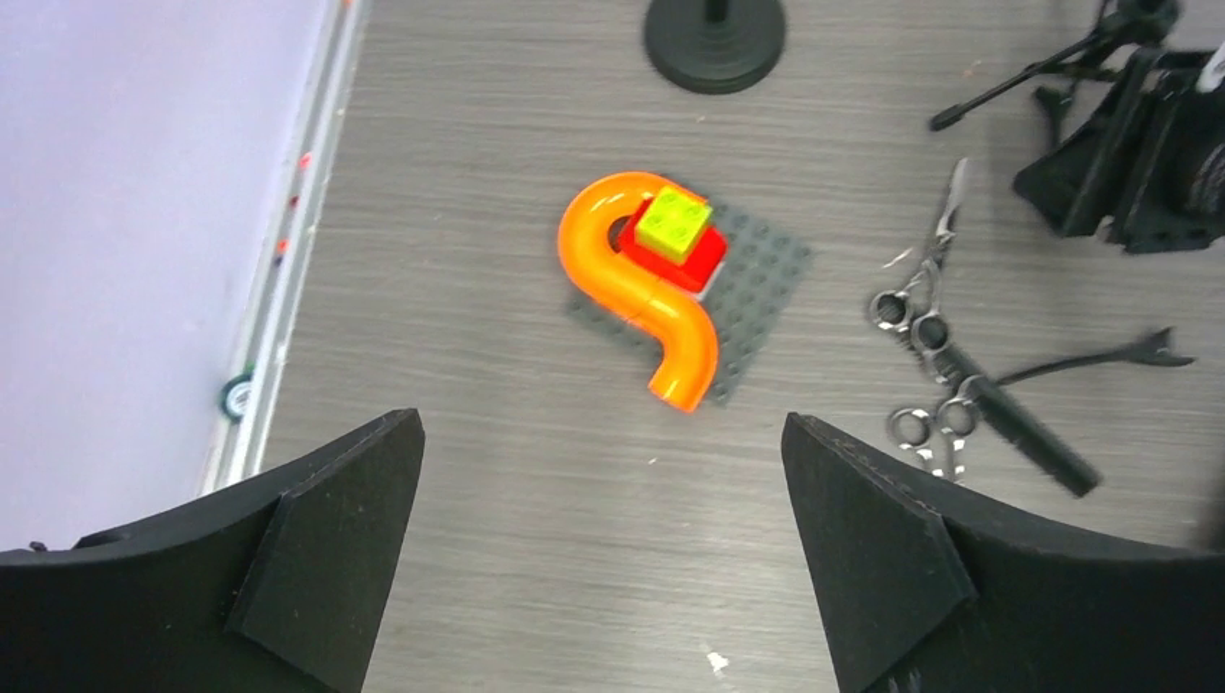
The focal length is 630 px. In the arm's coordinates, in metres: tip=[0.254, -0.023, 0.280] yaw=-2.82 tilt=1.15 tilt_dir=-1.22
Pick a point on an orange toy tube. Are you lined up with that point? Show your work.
Orange toy tube: at (623, 288)
Spot straight below the gripper: (634, 489)
Gap right in the picture ~ -0.004 m
Gap up in the picture ~ 0.127 m
Picture right, in the arm's axes = (cos(yaw), sin(yaw)) = (cos(-2.82), sin(-2.82)) = (-0.949, -0.316)
Picture up, in the arm's axes = (-sin(yaw), cos(yaw)) = (0.316, -0.949)
Move = gap right * picture right + gap up * picture up = -0.004 * (-0.949, -0.316) + 0.127 * (0.316, -0.949) = (0.044, -0.119) m
New position = tip + move = (0.254, -0.023) + (0.044, -0.119) = (0.298, -0.142) m
Distance to move = sqrt(0.044**2 + (-0.119)**2) = 0.127 m
Lined up (within 0.02 m)? 0.127 >= 0.02, so no
